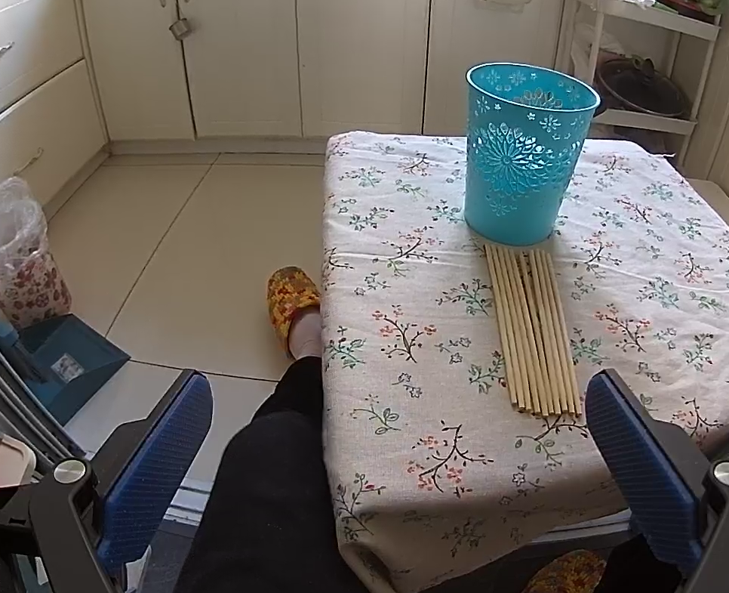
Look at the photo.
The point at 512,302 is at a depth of 0.40m.
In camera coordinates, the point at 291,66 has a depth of 1.20m.
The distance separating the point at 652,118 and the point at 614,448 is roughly 1.16m.
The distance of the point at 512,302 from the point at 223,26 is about 1.18m.
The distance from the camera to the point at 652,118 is 0.93m.
